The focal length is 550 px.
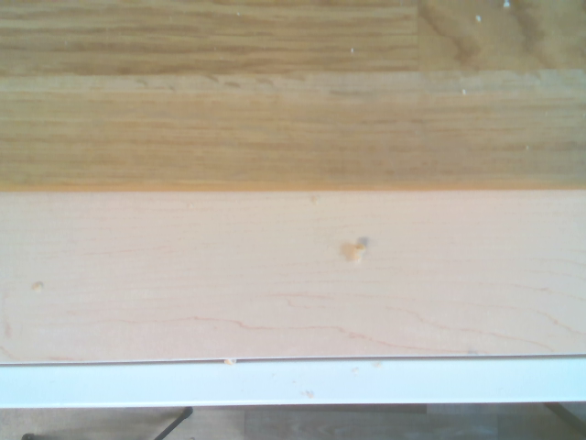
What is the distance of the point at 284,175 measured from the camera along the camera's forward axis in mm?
217

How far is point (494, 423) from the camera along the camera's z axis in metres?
0.69

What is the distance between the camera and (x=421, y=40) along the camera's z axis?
21.7cm

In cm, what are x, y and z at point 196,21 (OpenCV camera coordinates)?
(-3.9, -7.7, 22.1)

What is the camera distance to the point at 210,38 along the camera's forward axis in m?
0.22

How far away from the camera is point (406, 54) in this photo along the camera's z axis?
8.55 inches

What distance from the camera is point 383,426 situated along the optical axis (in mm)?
694

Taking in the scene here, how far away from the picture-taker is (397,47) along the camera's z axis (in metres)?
0.22

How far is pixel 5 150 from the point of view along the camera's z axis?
0.22 metres

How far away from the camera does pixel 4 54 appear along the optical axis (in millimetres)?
221
